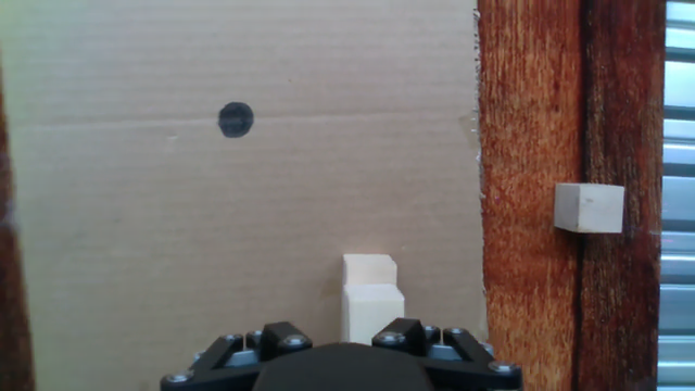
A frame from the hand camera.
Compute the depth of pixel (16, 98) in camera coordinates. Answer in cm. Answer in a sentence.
Pixel (16, 98) appears at a camera distance of 28.9 cm.
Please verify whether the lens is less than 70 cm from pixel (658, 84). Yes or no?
yes
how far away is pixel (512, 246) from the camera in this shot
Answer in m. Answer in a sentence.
The distance between the lens and pixel (512, 246) is 0.336 m.
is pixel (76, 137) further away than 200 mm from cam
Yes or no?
yes
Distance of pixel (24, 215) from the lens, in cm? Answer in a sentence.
The depth of pixel (24, 215) is 29.4 cm.
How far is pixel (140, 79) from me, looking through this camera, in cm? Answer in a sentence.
Pixel (140, 79) is at a depth of 29.4 cm.
